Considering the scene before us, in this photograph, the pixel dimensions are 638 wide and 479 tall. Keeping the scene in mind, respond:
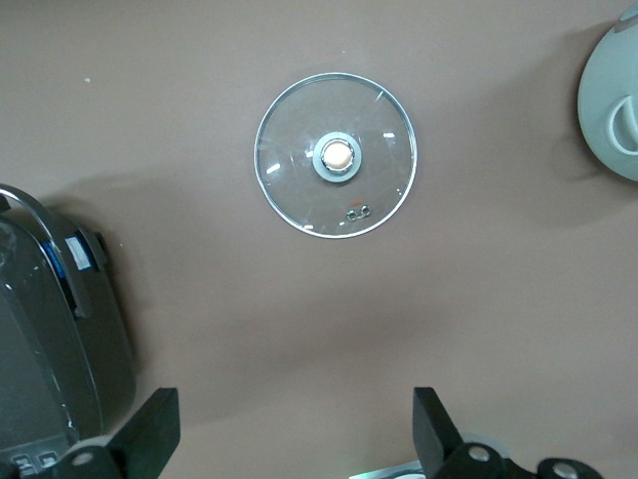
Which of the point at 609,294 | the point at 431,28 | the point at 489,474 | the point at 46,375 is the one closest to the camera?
the point at 489,474

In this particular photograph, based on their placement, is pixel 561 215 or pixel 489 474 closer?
pixel 489 474

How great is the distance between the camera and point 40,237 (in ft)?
1.55

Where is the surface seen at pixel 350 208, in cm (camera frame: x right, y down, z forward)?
(4.7, -4.6, 60.2)

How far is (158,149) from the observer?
594mm

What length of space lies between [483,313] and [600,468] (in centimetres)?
34.0

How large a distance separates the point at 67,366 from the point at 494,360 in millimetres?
599

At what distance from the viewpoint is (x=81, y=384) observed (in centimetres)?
46.7

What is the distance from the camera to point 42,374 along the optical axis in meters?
0.43

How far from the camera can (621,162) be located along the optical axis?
0.52 m

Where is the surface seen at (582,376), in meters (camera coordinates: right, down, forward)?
(0.425, 0.222, 0.629)

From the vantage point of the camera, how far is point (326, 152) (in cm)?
54.0

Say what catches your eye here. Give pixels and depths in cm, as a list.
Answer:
- lid [335, 156]: 54.0 cm

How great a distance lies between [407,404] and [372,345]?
11.7 centimetres

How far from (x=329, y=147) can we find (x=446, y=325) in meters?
0.33

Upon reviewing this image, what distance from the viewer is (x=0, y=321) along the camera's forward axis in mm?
425

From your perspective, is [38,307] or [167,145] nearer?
[38,307]

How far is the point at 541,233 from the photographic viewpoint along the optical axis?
603 millimetres
